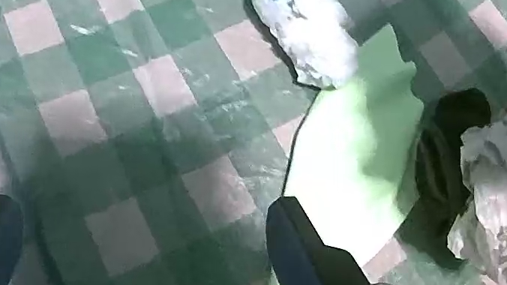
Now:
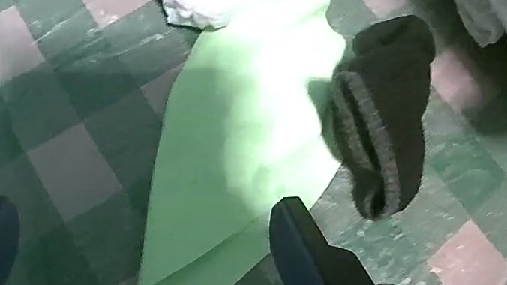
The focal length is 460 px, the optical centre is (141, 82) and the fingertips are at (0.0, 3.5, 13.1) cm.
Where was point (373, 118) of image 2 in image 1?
[447, 162]
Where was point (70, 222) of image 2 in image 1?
[214, 233]
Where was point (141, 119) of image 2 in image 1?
[273, 156]
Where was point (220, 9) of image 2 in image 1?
[341, 74]
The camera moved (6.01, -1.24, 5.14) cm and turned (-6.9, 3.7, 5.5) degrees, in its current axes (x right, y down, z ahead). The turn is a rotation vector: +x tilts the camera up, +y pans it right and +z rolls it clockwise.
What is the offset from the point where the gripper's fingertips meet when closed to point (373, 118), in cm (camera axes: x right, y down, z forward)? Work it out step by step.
In image 1: (447, 162)
Lens distortion: too large to triangulate
Estimated depth ~ 15.4 cm
Right of the camera ~ 8.6 cm
Down from the camera ~ 1.3 cm
From the fingertips = (right, down, depth) - fingertips = (8.6, 1.3, 15.4) - (0.0, 3.5, 13.1) = (8.6, -2.2, 2.3) cm
Between the fingers? no
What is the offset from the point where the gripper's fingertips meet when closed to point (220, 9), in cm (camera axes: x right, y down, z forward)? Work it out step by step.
In image 1: (341, 74)
Lens distortion: too large to triangulate
Estimated depth ~ 19.0 cm
Right of the camera = (x - centre x) * depth / focal length = (220 - 141) * 19.0 / 460 = 3.3 cm
Down from the camera = (y - centre y) * depth / focal length = (9 - 82) * 19.0 / 460 = -3.0 cm
From the fingertips = (right, down, depth) - fingertips = (3.3, -3.0, 19.0) - (0.0, 3.5, 13.1) = (3.3, -6.5, 5.9) cm
Between the fingers? no
